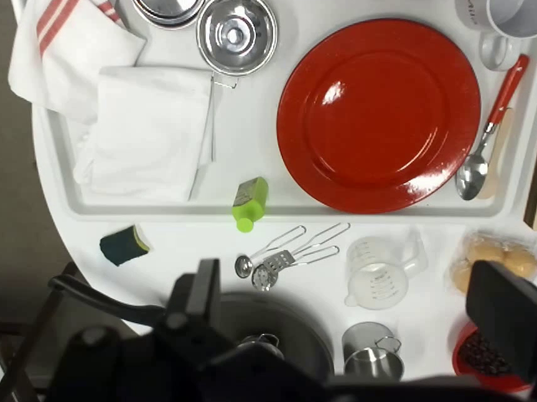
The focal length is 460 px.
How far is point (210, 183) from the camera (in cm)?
67.5
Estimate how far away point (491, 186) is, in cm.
62.8
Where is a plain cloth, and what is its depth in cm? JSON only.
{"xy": [149, 132], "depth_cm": 60.6}
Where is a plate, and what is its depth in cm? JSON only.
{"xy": [379, 117], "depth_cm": 59.6}
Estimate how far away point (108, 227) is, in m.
0.727
